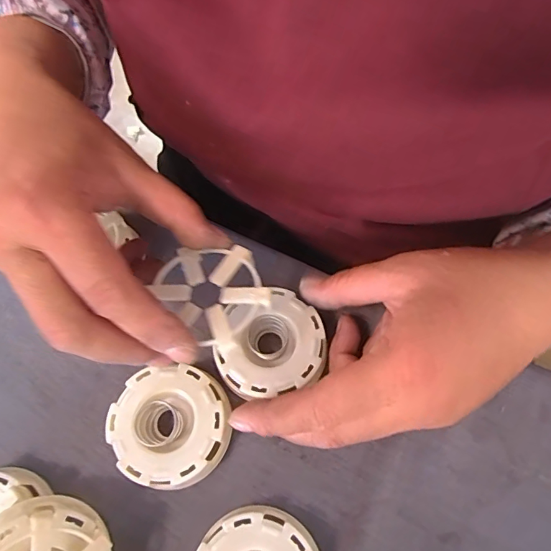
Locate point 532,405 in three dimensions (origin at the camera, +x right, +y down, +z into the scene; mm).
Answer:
(146, 74, 261)

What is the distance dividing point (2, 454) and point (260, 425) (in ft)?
0.525

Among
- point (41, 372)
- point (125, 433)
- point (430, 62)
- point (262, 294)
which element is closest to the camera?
point (430, 62)

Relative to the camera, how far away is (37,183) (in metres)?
0.177

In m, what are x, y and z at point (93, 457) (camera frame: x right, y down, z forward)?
(-0.103, 0.103, 0.260)

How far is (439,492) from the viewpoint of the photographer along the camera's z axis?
246 mm

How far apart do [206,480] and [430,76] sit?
0.226 meters

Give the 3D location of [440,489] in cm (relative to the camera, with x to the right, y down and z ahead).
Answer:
(8.9, 11.5, 24.6)

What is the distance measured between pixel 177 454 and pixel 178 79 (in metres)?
0.192

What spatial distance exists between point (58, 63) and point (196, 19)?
0.098 metres

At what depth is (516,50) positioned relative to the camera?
15.7cm

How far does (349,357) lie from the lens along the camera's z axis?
25.7cm

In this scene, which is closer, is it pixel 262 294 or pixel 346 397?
pixel 346 397

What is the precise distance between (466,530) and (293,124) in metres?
0.221

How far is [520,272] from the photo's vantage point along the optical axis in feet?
0.686

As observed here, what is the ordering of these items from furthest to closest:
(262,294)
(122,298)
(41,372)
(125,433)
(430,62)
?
(41,372)
(125,433)
(262,294)
(122,298)
(430,62)

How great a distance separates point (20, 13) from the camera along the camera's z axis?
9.65 inches

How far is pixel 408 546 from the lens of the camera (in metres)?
0.237

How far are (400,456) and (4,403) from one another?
0.769 ft

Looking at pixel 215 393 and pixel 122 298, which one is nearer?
pixel 122 298

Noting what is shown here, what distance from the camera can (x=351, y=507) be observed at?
0.795 ft

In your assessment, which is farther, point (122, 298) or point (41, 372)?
point (41, 372)

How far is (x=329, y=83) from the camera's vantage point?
18.4cm
